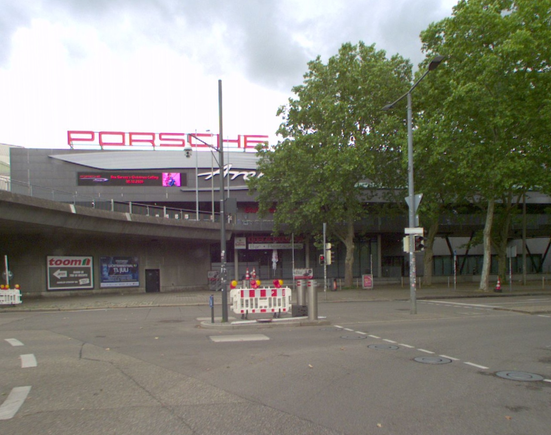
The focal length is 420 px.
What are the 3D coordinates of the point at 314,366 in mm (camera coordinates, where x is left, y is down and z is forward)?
(-664, 2599, 7183)

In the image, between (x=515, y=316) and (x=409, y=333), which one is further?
(x=515, y=316)

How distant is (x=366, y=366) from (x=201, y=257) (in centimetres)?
3612

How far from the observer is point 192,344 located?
944 centimetres

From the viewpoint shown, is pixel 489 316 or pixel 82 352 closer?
pixel 82 352

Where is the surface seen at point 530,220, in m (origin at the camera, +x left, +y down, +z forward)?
(-23.70, 0.52, 41.97)

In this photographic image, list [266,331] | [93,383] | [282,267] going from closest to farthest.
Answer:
[93,383] → [266,331] → [282,267]

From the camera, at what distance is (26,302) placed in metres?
26.0

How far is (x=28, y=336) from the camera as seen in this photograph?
11021 mm

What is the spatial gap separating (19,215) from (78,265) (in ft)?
29.3

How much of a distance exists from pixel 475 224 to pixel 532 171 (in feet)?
63.5

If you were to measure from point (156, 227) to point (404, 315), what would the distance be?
2387cm

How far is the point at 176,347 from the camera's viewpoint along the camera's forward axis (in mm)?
9163

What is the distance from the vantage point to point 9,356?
7972mm

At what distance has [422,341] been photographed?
9.87 meters

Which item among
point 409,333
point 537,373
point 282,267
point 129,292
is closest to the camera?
point 537,373

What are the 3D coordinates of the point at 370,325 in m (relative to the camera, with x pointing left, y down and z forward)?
(-2.89, 3.31, 12.94)

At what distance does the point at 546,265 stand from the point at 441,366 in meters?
64.1

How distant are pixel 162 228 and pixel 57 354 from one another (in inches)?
1054

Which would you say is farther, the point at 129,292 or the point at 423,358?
the point at 129,292

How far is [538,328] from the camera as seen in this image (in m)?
12.2

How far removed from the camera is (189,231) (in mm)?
36361

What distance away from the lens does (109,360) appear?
294 inches
